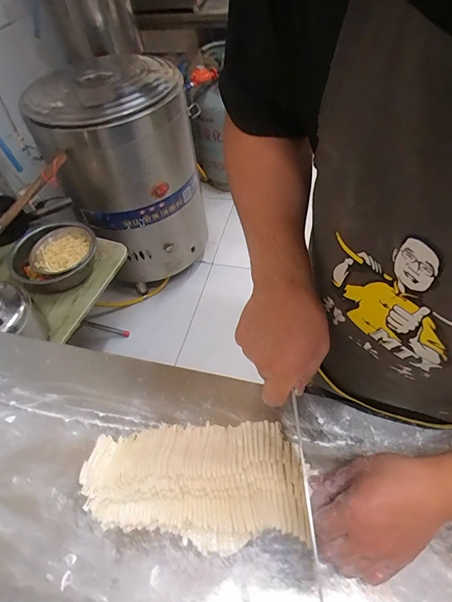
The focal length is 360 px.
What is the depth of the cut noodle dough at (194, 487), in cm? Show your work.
Edge pixels: (81, 493), (303, 482)
Physical span ≈ 25.2 cm
Span in pixels = √((303 - 81)² + (493 - 482)²) = 222 px
Depth = focal length × physical span / span in pixels = 360 × 25.2 / 222 = 40.9 cm
